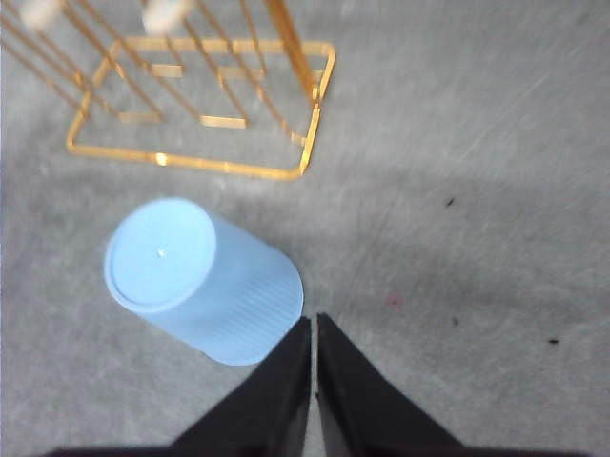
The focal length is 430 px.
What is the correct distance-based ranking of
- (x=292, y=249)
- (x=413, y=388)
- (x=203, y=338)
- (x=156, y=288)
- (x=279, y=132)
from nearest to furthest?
(x=156, y=288) → (x=203, y=338) → (x=413, y=388) → (x=292, y=249) → (x=279, y=132)

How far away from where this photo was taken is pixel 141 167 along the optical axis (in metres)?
0.361

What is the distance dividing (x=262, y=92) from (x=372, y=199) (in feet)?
0.392

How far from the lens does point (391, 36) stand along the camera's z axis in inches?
13.98

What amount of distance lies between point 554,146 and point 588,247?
0.072 meters

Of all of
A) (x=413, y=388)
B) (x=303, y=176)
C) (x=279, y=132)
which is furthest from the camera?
(x=279, y=132)

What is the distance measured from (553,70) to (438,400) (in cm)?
24.1

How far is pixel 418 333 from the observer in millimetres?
263

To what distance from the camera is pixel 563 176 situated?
27.9cm

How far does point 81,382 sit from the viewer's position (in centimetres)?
30.0

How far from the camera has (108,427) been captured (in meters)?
0.283

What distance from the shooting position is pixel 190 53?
40.2cm

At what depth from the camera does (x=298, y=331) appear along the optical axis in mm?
111

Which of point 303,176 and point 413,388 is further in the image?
point 303,176

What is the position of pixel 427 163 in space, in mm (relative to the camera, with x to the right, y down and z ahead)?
(81, -45, 304)

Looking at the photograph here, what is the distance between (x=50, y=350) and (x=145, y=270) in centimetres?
17.8

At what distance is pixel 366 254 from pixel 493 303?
3.26 inches

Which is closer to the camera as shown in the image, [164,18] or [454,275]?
[164,18]

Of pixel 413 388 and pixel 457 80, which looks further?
pixel 457 80

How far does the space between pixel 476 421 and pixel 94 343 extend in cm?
25.6

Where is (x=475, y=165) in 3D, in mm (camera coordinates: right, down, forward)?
(111, -43, 296)

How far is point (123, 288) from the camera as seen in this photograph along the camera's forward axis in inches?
7.74

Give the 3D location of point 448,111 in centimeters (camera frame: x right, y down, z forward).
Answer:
(9.9, -8.5, 31.6)
